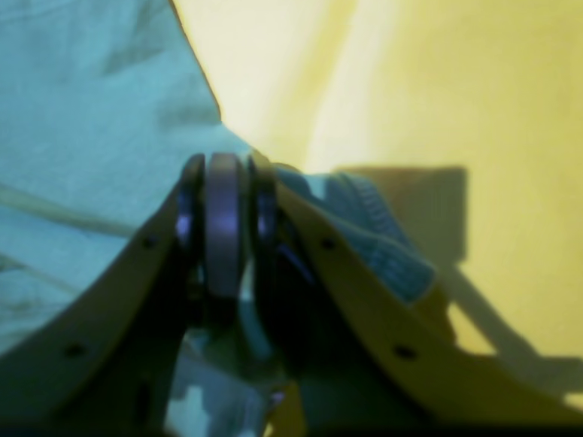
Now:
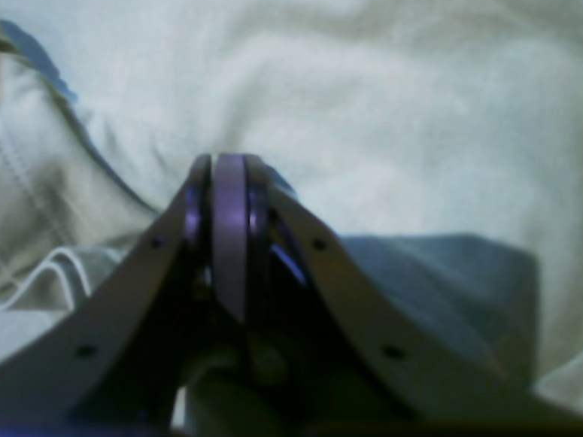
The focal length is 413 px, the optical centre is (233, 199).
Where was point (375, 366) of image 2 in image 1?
on the gripper
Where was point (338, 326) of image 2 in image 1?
on the gripper
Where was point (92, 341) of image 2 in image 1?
on the gripper
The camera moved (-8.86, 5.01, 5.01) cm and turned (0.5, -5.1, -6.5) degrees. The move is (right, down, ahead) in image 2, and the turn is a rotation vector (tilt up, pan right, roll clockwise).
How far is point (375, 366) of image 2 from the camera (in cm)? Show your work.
Match in image 1: it moves with the camera, so can't triangulate
Depth ≈ 5.5 cm
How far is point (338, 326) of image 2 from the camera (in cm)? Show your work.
Match in image 1: it moves with the camera, so can't triangulate
Depth ≈ 6.4 cm
